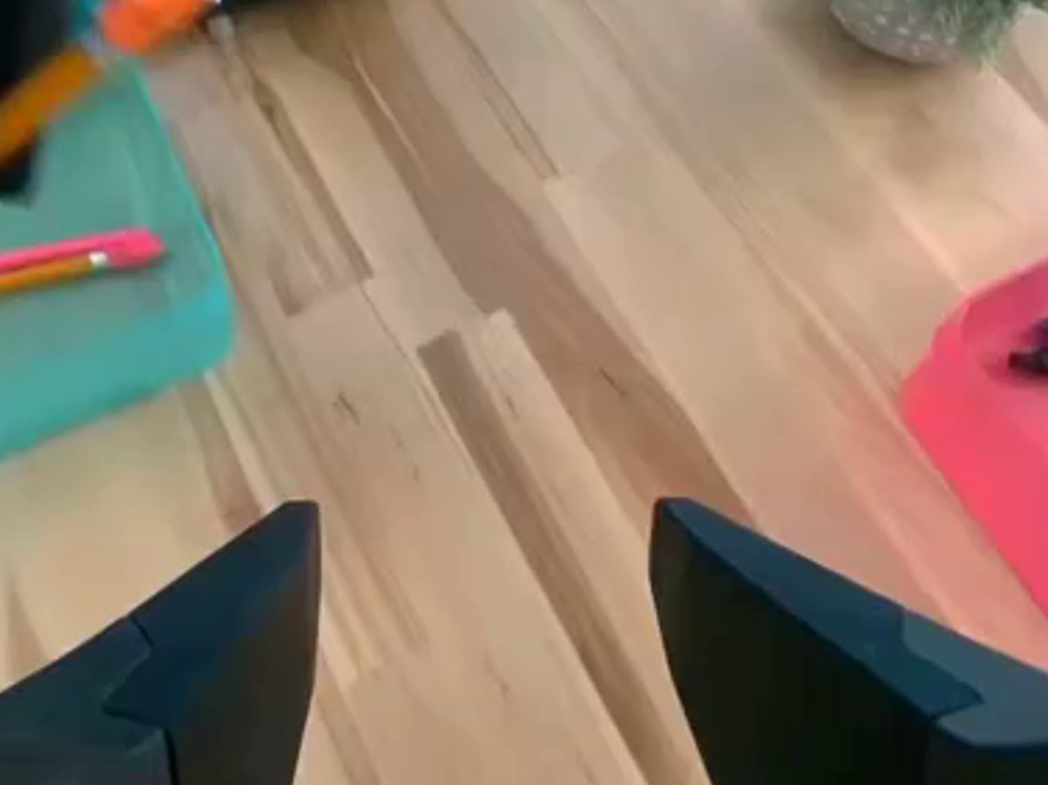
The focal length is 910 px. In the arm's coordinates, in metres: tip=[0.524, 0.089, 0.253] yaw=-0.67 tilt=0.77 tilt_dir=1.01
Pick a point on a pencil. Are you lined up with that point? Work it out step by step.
Pencil: pixel (48, 272)
Spot straight below the gripper: (510, 694)
Offset right in the picture ≈ -0.200 m
Offset up in the picture ≈ 0.180 m
Picture right, in the arm's axes = (cos(yaw), sin(yaw)) = (cos(-0.67), sin(-0.67)) = (0.784, -0.621)
Picture up, in the arm's axes = (-sin(yaw), cos(yaw)) = (0.621, 0.784)
Move = offset right × picture right + offset up × picture up = -0.200 × (0.784, -0.621) + 0.180 × (0.621, 0.784) = (-0.045, 0.265) m
New position = tip + move = (0.524, 0.089) + (-0.045, 0.265) = (0.479, 0.354) m
Distance to move = √((-0.045)² + 0.265²) = 0.269 m
Lined up (within 0.02 m)? 0.269 ≥ 0.02, so no
